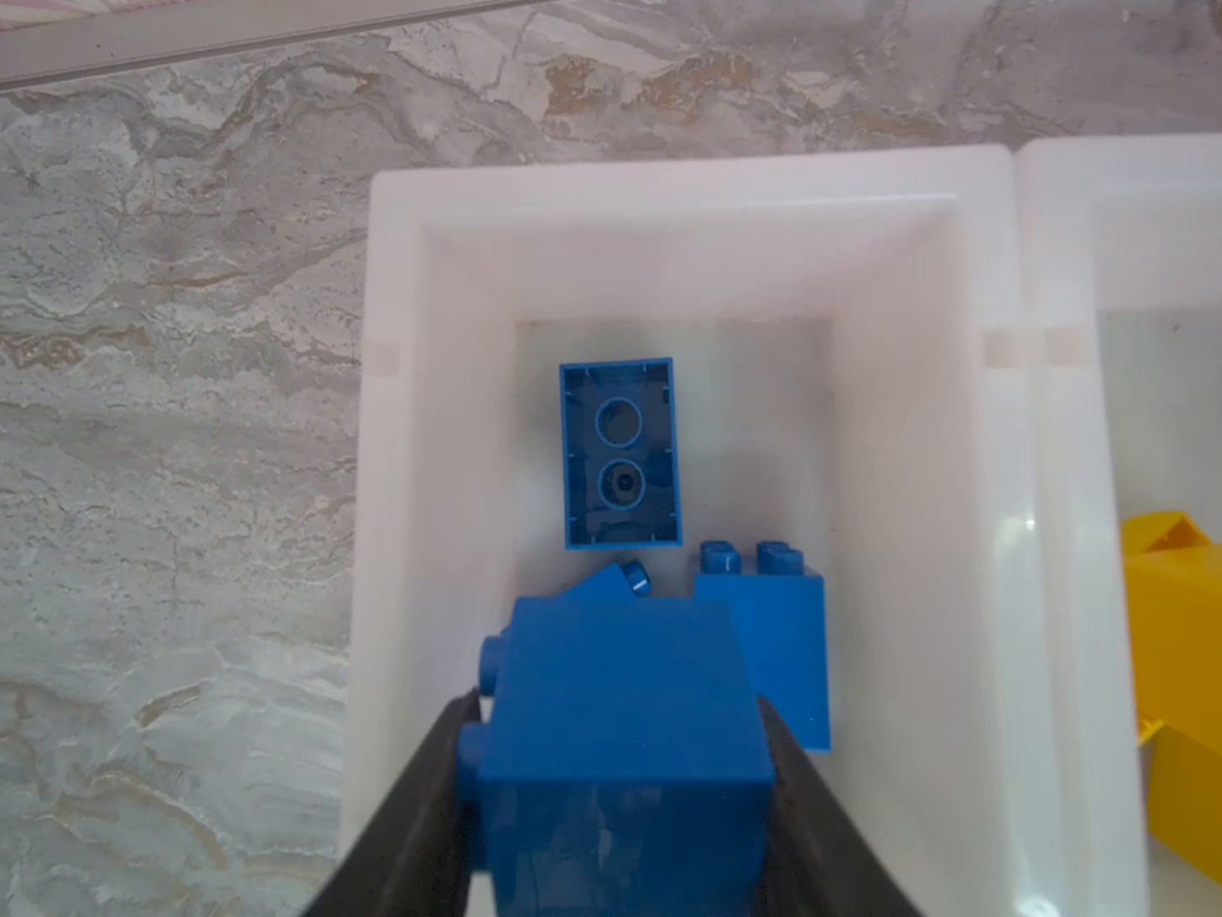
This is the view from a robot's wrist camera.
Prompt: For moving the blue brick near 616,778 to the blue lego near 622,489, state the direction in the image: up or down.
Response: Up

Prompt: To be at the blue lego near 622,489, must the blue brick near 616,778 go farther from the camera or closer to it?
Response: Farther

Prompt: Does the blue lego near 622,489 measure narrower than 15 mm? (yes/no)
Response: No

